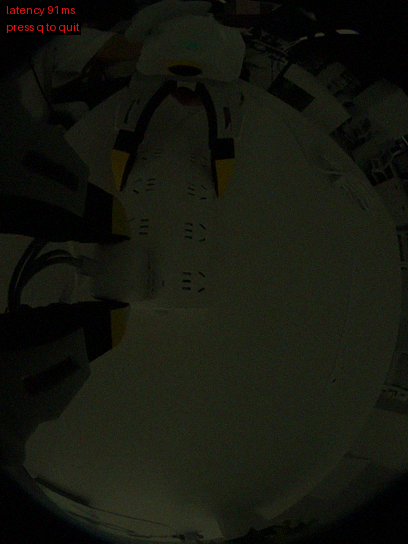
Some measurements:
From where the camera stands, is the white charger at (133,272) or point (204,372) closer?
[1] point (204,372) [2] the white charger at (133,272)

2

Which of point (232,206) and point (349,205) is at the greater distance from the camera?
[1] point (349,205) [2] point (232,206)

1

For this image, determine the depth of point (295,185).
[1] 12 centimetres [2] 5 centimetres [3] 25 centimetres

3

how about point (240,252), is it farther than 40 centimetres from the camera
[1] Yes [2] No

2

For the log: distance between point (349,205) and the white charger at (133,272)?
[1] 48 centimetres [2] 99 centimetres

1

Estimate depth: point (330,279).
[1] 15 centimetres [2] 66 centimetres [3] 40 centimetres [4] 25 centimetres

4

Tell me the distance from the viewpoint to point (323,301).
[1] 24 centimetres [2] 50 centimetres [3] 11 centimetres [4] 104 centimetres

1

